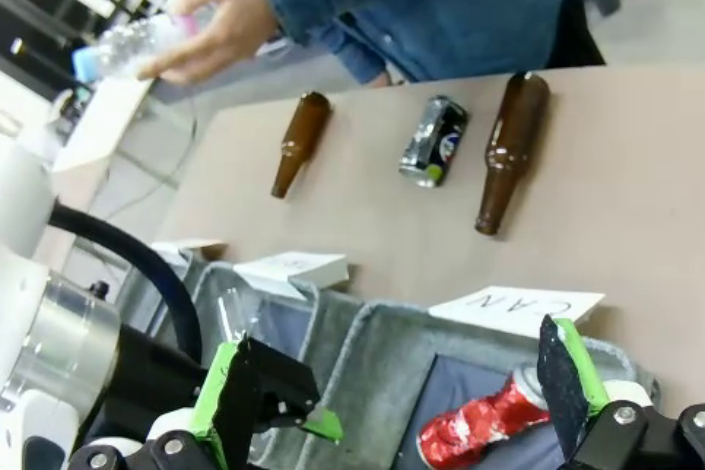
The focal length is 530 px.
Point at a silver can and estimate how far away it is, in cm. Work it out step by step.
Location: (431, 140)
Endpoints: (415, 181), (454, 103)
Size in pixels = √((454 - 415)² + (181 - 103)²) = 87 px
Real size ≈ 11.3 cm
Depth = focal length × real size / size in pixels = 530 × 11.3 / 87 = 68.8 cm
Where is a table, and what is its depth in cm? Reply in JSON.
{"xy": [666, 193], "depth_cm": 46.9}
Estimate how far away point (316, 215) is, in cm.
81.6
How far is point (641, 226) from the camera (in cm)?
47.2
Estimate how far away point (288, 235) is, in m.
0.84
